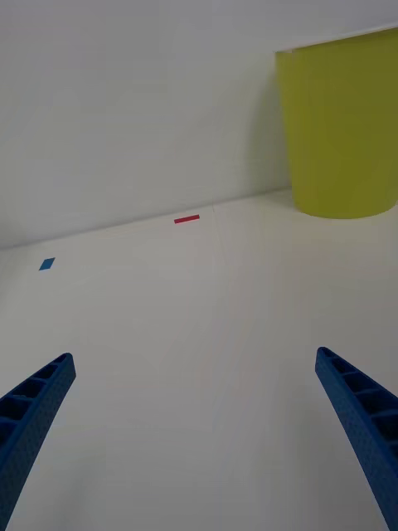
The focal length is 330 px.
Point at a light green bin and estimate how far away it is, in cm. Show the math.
Position in the image: (340, 133)
Endpoints: (336, 40), (351, 218)
Apparent size = √((351 − 336)² + (218 − 40)²) = 179 px
Physical size ≈ 22.9 cm
Distance = focal length × physical size ÷ apparent size = 330 × 22.9 ÷ 179 = 42.2 cm
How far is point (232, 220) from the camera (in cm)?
55.5
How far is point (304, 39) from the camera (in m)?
0.512
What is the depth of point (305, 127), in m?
0.431
